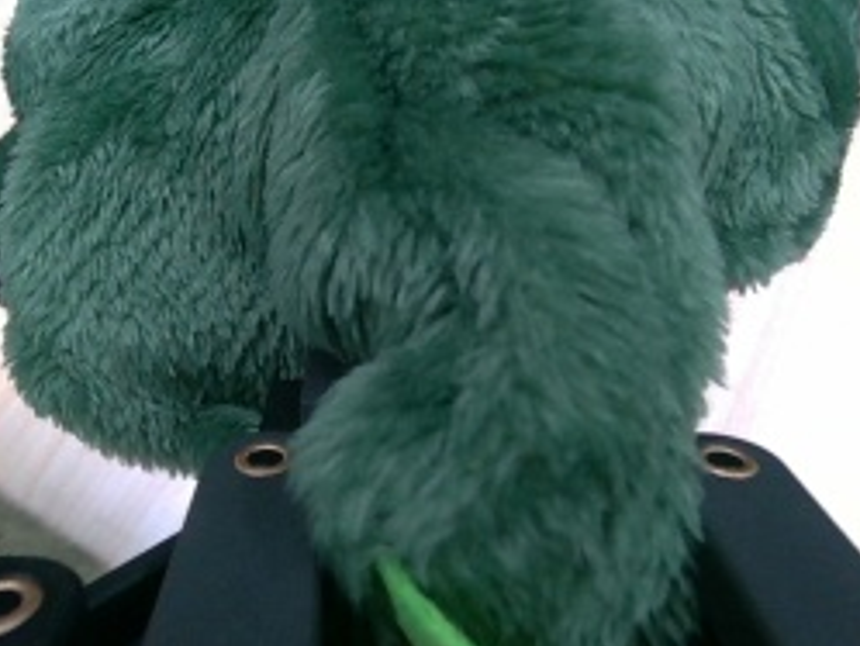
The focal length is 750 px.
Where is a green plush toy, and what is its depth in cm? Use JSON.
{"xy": [436, 115], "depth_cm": 7.9}
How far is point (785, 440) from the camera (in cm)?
29.0
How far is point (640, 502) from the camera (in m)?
0.065
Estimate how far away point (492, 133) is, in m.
0.077
